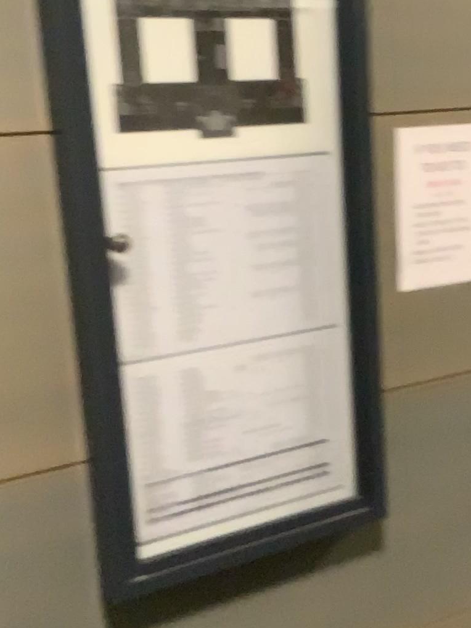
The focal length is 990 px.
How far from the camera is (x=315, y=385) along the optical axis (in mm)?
1750

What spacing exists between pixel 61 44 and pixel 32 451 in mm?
600

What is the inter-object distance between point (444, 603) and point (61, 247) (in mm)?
1073

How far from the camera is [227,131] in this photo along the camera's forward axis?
160 centimetres

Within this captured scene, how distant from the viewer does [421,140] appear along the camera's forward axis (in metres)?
1.77

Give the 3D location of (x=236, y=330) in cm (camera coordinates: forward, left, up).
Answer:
(166, 0, -3)

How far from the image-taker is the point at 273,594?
1778mm

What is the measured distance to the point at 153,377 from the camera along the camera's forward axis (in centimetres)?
160

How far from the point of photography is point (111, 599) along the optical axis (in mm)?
1617

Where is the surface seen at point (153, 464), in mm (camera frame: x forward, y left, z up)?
(1626, 132, -245)

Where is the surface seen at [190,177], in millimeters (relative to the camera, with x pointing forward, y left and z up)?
(1579, 70, 214)

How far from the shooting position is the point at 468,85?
1.80 meters

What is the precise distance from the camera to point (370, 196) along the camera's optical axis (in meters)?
1.69

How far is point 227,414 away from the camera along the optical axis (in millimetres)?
1680
